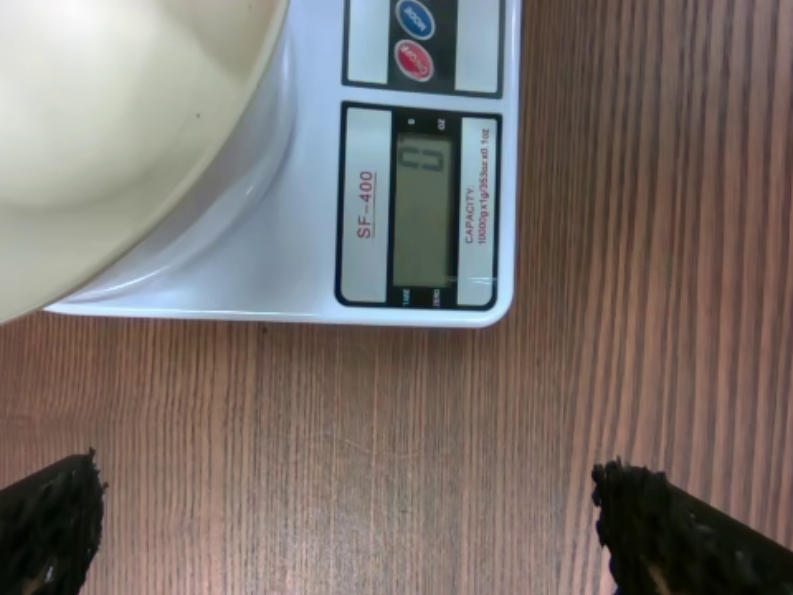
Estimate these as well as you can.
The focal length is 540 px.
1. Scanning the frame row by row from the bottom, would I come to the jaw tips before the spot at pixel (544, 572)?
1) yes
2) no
2
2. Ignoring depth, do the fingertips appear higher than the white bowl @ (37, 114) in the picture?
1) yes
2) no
2
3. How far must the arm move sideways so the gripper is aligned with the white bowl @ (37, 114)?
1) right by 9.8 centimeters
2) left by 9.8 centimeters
2
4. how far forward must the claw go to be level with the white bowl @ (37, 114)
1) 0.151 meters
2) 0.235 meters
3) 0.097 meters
3
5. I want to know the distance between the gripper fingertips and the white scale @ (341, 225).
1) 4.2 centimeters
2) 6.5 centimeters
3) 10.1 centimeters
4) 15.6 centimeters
3
